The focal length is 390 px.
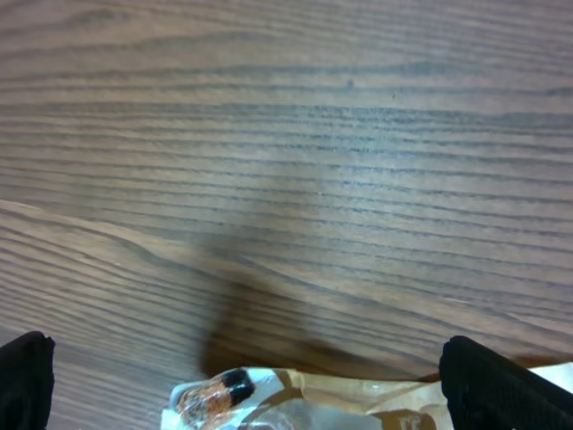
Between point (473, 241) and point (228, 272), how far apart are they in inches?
5.05

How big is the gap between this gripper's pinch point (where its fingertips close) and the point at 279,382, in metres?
0.10

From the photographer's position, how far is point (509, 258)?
0.20m

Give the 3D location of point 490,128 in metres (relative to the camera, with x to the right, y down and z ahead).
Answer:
(0.104, -0.044, 0.206)

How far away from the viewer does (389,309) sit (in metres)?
0.21

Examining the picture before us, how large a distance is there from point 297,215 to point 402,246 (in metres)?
0.06

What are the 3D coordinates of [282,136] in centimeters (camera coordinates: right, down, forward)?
(-0.3, -4.2, 20.8)

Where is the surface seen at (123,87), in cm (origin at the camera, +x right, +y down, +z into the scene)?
(-9.2, -7.1, 21.0)

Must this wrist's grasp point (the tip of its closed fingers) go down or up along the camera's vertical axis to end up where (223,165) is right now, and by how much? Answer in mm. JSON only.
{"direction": "up", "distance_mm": 61}

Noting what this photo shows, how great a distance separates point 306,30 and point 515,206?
14.2 centimetres

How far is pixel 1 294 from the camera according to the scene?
211 mm

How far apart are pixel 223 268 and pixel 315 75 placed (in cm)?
11.4

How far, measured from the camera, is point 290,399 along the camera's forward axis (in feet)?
0.58

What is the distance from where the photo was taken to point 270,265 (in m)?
0.21

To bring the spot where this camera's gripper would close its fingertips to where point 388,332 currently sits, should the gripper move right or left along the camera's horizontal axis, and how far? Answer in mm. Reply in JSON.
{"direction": "right", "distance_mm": 60}

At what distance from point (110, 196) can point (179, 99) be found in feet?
0.22

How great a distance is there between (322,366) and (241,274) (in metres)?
0.07

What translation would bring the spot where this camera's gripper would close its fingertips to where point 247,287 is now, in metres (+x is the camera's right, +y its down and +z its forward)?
(-0.014, 0.004, 0.113)

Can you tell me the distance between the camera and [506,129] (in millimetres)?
205

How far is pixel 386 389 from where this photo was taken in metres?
0.20

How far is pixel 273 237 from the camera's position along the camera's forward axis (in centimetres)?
20.8

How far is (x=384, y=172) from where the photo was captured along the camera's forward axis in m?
0.21
